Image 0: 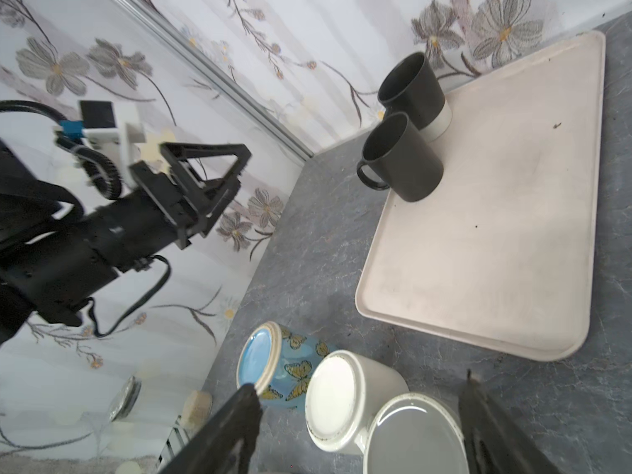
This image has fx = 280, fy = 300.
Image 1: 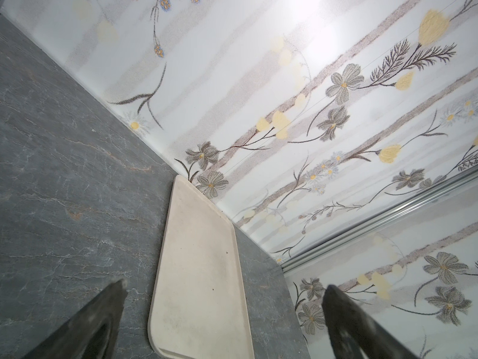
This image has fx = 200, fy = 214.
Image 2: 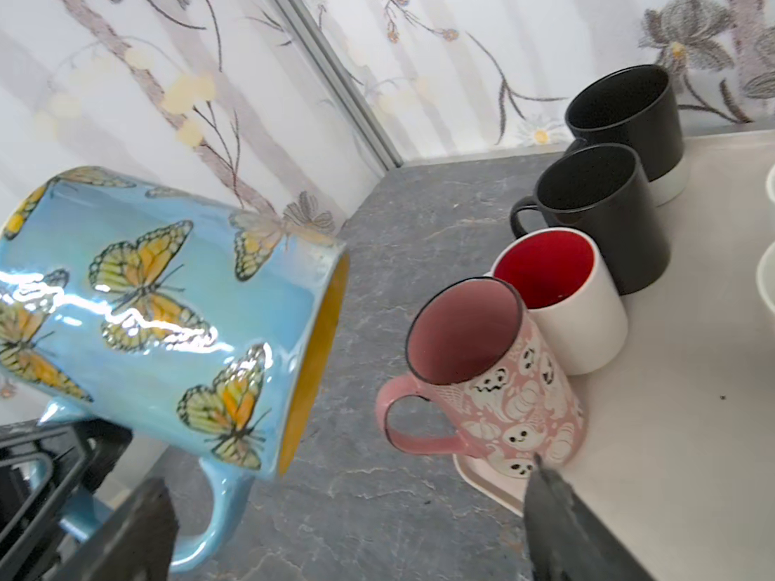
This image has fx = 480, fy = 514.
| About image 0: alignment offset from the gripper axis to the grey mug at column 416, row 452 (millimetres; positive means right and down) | [37, 95] |
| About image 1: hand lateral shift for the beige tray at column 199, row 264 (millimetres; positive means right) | -48 |
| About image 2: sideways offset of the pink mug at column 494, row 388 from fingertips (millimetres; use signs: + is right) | 94 |
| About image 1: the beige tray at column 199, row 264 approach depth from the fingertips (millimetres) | 253 |
